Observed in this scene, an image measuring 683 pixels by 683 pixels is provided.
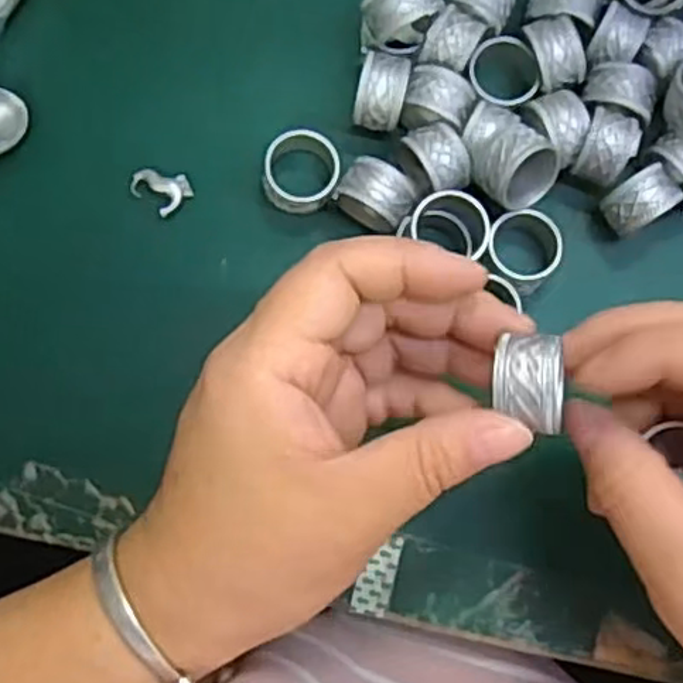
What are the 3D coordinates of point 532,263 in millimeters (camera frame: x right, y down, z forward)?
(72, -30, 325)

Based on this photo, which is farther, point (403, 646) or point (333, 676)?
point (403, 646)

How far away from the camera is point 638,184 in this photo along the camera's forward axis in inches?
12.05

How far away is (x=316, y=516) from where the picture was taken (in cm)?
21.8

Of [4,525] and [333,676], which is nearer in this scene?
[333,676]

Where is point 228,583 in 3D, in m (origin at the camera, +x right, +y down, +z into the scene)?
(-0.028, 0.060, 0.217)

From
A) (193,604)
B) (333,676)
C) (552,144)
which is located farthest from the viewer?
(552,144)

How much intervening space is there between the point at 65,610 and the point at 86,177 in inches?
6.42

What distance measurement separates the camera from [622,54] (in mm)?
313

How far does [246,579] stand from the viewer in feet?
0.71

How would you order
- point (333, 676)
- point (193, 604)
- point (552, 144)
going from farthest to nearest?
1. point (552, 144)
2. point (333, 676)
3. point (193, 604)

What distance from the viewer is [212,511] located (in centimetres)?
21.7

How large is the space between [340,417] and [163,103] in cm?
15.3

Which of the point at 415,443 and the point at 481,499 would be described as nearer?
the point at 415,443

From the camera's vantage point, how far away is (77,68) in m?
0.33

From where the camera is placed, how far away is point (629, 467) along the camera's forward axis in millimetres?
235

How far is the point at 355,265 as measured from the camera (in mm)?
224

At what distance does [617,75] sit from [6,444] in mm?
259

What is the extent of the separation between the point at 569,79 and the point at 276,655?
22.4cm

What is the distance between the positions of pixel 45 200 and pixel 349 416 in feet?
0.49

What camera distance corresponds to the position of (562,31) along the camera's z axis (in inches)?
12.19

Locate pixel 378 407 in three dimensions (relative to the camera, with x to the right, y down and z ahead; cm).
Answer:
(1.1, 2.1, 26.9)

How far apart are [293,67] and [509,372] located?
0.553 ft
